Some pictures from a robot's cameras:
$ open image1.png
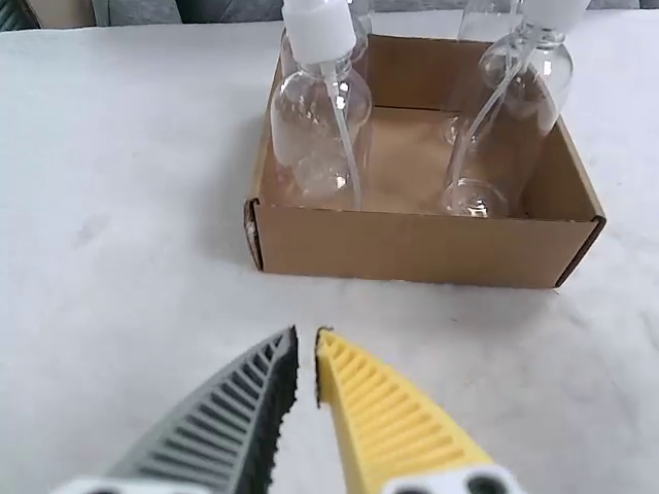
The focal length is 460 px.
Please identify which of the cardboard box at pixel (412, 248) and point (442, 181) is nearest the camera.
The cardboard box at pixel (412, 248) sits closer.
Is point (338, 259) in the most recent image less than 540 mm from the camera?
yes
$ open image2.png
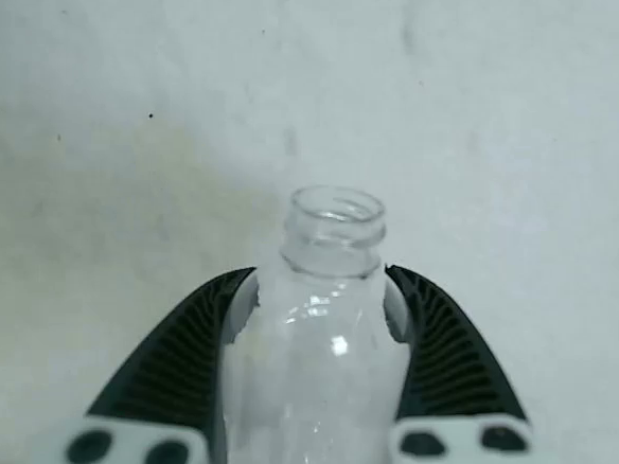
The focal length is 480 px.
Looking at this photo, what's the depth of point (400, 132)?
It's roughly 156 mm from the lens.
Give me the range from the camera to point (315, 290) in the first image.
I'd say 265 mm.
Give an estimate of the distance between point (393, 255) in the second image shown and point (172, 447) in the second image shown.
Roughly 108 mm.
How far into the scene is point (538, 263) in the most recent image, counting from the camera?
Estimated at 171 mm.
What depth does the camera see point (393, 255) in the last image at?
Roughly 166 mm.
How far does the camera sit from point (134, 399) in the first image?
About 226 mm from the camera.
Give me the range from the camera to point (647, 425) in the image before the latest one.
It's 217 mm away.
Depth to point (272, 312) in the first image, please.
Maybe 257 mm.
